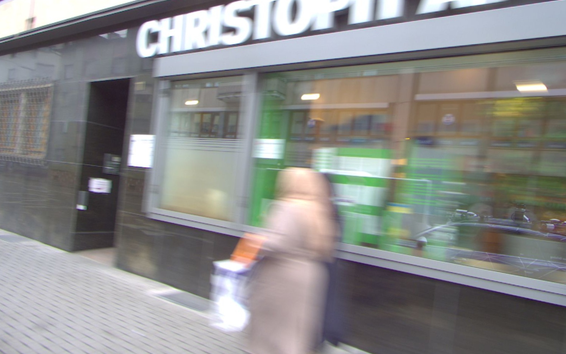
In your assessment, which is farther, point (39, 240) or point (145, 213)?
point (39, 240)

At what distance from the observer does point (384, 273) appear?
10.9 feet

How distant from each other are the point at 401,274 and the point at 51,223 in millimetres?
6490

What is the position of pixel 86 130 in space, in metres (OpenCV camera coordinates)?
(-3.33, -0.74, 6.82)

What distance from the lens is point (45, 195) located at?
7.31 meters

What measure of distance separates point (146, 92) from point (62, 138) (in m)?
2.45

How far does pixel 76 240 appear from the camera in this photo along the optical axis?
6.69 metres

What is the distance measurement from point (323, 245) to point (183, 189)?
3085 mm

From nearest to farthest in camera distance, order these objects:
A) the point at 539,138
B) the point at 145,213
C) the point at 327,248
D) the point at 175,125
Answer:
the point at 327,248 < the point at 539,138 < the point at 145,213 < the point at 175,125

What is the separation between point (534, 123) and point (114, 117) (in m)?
6.59

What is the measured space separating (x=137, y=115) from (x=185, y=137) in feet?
2.55

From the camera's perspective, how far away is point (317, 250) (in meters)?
2.43

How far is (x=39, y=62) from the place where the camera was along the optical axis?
7.94 m

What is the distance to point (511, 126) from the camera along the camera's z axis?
3.10m

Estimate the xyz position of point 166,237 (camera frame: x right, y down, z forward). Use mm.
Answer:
(-1566, 797, 5222)

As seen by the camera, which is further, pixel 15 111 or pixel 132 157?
pixel 15 111

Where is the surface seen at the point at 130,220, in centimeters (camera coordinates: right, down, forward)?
(-224, 63, 574)

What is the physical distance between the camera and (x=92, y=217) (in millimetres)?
6914

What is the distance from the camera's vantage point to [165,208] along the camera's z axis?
524cm

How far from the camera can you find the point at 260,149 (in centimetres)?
439

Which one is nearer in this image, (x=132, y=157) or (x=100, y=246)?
(x=132, y=157)

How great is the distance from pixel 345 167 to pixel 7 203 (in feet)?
24.7

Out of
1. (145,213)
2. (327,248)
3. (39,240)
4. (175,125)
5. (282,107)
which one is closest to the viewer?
(327,248)
